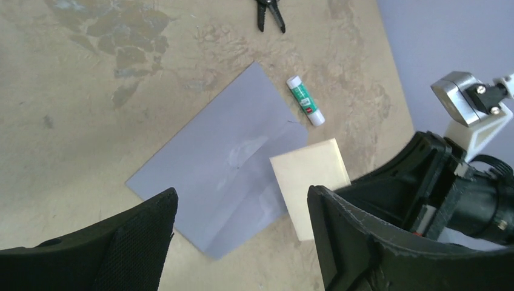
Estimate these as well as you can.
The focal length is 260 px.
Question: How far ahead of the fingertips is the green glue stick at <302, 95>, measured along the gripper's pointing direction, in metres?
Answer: About 0.228 metres.

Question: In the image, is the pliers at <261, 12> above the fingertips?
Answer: Yes.

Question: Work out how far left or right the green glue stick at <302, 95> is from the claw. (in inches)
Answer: 2.7 inches right.

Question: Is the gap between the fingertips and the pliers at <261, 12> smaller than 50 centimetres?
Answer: Yes.

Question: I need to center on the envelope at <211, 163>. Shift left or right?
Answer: Left.

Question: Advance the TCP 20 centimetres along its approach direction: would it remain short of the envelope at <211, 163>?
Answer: No.

